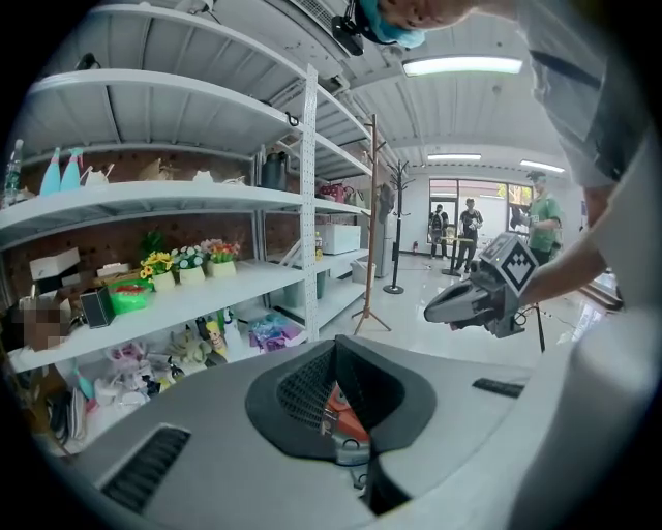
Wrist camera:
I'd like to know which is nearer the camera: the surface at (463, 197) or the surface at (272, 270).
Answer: the surface at (272, 270)
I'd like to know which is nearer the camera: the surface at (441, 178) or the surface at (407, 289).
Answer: the surface at (407, 289)
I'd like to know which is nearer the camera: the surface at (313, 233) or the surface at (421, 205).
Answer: the surface at (313, 233)
